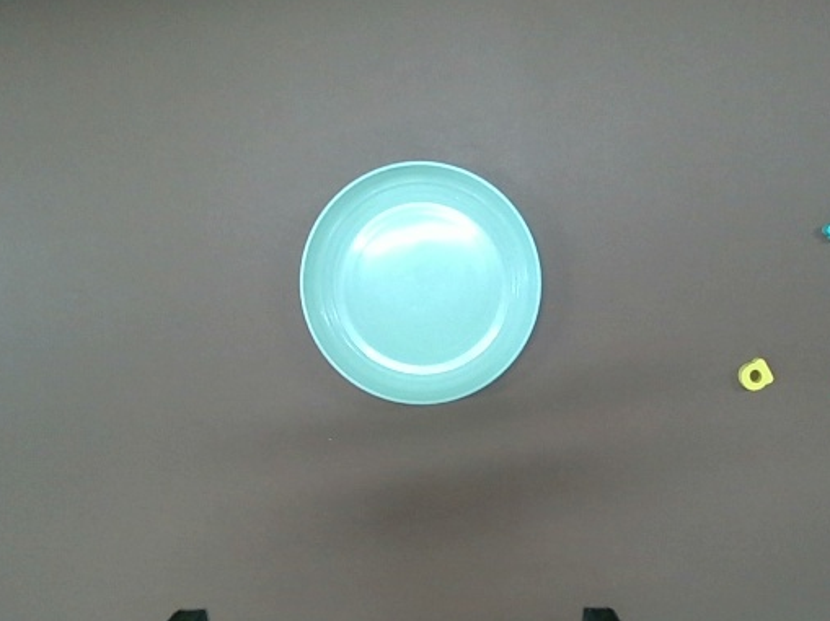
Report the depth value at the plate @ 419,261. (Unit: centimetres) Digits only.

53.0

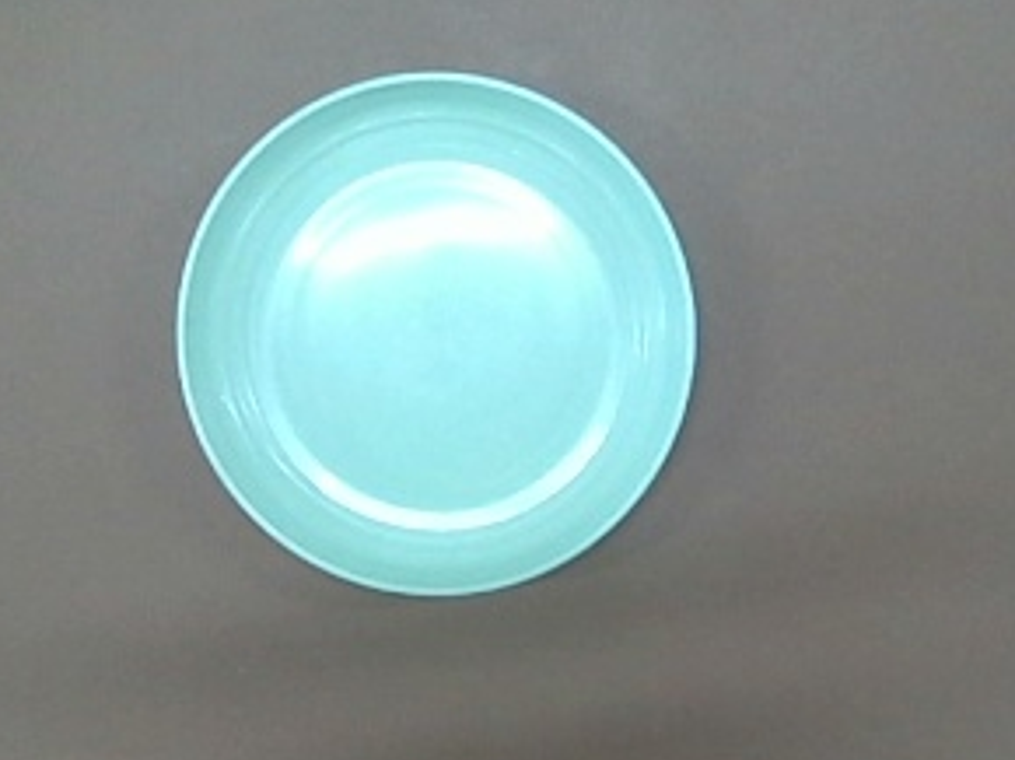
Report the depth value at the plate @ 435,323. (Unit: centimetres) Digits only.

53.2

